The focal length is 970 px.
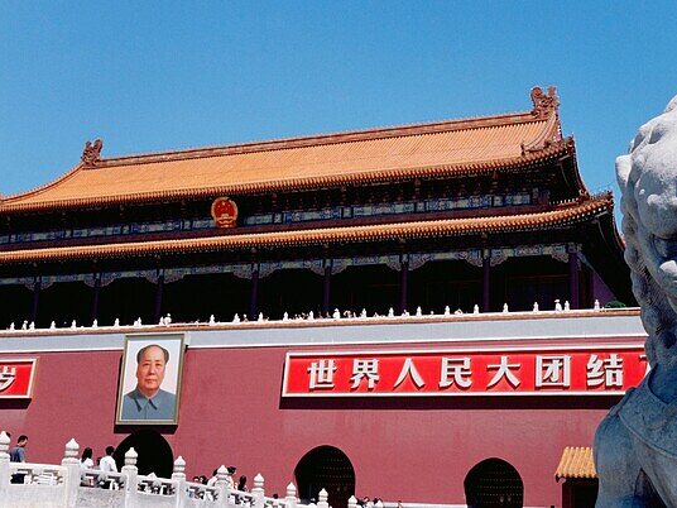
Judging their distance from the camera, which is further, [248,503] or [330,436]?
[330,436]

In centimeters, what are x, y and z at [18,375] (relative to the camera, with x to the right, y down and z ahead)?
(-628, 240, 1940)

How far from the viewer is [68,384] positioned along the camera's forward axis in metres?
18.9

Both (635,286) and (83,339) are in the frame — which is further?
(83,339)

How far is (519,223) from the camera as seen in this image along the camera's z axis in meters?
18.2

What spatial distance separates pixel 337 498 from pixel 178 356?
3.93m

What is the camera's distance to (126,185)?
26.5 metres

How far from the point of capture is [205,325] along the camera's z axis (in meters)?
18.3

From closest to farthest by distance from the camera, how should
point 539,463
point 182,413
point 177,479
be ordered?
point 177,479 → point 539,463 → point 182,413

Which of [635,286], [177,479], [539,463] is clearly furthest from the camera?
[539,463]

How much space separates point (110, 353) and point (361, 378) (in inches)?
207

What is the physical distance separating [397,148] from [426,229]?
5.92 metres

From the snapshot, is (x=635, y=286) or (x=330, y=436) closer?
(x=635, y=286)

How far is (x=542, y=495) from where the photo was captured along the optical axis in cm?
1463

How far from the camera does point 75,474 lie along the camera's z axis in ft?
34.9

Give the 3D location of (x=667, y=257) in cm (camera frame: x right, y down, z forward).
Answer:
(97, 1, 281)

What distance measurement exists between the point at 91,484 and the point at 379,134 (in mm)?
15990

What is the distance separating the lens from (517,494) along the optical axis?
51.0ft

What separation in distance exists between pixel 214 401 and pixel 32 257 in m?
7.39

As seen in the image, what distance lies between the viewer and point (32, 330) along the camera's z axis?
19.8 m

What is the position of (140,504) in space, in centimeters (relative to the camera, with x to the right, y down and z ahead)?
(-221, 282, 1101)

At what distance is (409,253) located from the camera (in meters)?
19.6

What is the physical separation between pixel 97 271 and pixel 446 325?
32.2 feet
